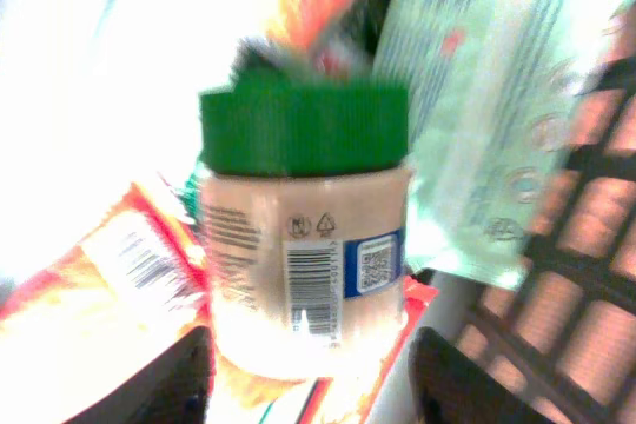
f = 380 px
With a dark bar growing down from the image's top, would the pale green packet at (x=483, y=130) stay uncovered longer than the red foil packet at (x=106, y=283)?
a) no
b) yes
a
Spin the picture half a turn in its own plane. Which side of the pale green packet at (x=483, y=130) is the red foil packet at (x=106, y=283) on then, left or right?
a) right
b) left
a
Is the x-value of the red foil packet at (x=106, y=283) larger than that of the pale green packet at (x=483, y=130) in the image?
a) yes
b) no
b
